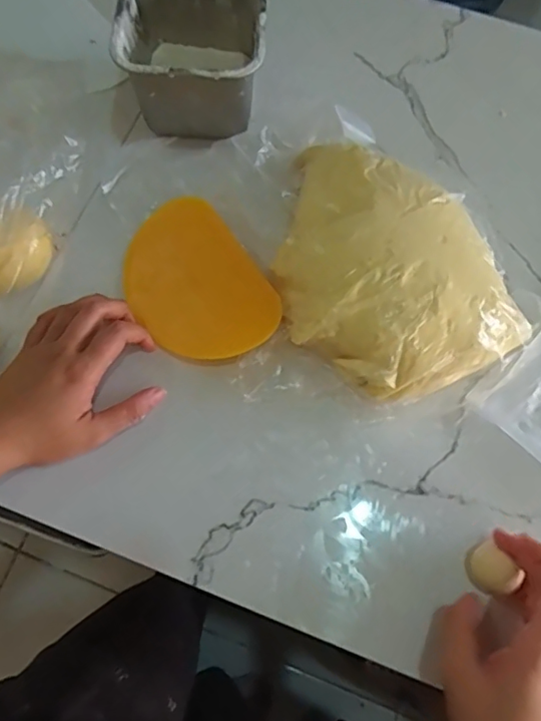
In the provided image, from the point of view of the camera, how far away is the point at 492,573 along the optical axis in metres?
0.382

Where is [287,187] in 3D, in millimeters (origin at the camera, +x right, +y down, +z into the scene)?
(14, -144, 467)

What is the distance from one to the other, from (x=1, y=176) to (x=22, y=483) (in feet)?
0.714

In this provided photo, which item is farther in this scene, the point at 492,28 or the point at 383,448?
the point at 492,28

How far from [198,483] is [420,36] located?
468mm

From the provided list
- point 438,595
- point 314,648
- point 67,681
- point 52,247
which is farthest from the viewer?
point 314,648

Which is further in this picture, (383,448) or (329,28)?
(329,28)

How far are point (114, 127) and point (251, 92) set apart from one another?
12.4 centimetres

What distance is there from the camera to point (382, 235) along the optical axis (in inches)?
15.79

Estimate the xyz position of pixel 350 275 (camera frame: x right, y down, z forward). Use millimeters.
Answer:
(56, -60, 400)

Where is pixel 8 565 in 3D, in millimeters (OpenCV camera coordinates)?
(-514, 400, 1134)

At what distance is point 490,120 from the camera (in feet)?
1.696

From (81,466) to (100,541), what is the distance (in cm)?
5.3

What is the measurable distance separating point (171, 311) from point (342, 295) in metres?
0.137

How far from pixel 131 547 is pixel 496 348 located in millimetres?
295

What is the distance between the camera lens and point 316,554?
1.331 ft

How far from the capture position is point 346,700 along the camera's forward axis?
3.466ft

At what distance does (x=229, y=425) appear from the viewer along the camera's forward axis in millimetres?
427

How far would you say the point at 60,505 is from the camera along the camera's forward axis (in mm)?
401

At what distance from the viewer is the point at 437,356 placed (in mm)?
399

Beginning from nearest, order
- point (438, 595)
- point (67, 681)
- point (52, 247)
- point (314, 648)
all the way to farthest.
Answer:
point (438, 595), point (52, 247), point (67, 681), point (314, 648)

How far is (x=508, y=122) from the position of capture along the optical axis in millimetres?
516

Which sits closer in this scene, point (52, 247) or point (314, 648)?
point (52, 247)
